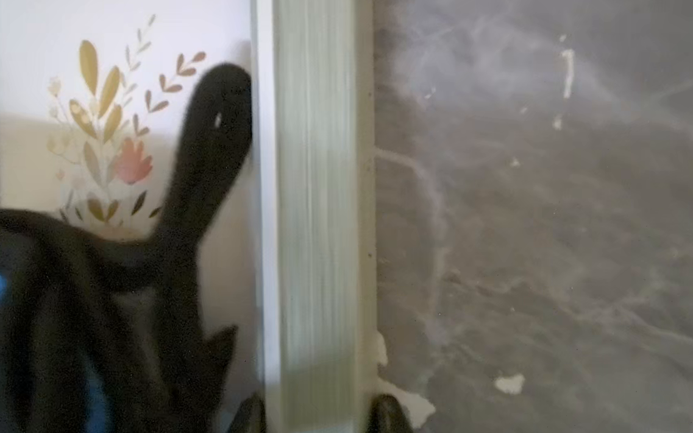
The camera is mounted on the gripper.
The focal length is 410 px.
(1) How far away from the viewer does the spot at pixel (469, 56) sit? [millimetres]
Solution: 89 mm
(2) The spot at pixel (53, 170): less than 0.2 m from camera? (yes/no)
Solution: yes
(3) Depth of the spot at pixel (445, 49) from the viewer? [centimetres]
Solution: 9.0 cm
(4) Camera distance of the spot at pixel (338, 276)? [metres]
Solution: 0.086 m
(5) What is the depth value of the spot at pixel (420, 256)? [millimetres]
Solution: 96 mm
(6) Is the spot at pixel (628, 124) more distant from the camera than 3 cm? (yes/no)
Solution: yes
